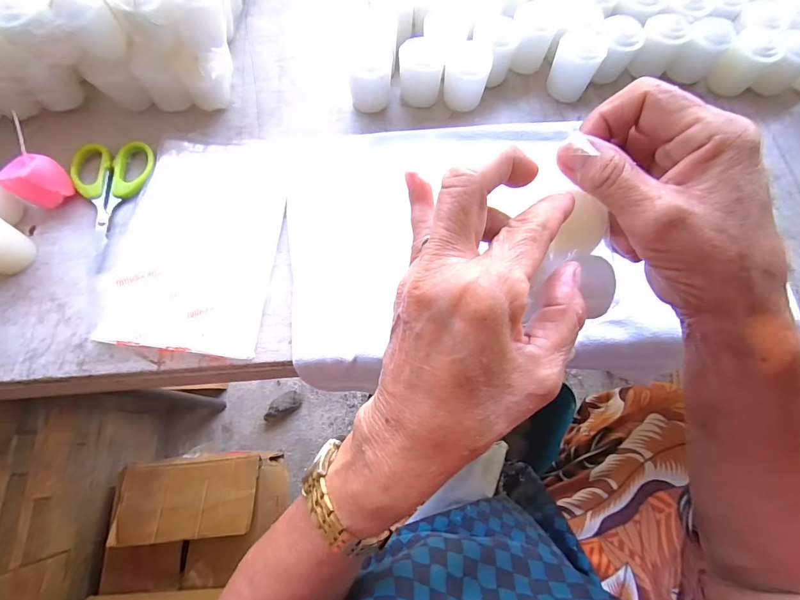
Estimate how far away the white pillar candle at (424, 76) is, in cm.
34.4
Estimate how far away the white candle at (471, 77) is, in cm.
34.1
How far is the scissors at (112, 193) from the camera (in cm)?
30.9
